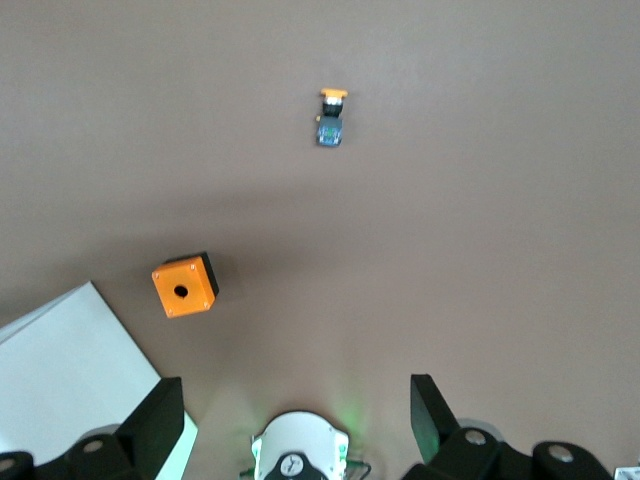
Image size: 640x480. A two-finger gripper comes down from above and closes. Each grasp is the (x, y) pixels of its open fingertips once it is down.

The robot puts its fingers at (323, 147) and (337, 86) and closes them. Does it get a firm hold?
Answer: Yes

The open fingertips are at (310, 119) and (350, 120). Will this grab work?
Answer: Yes

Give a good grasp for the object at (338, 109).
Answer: [[313, 115], [348, 119]]

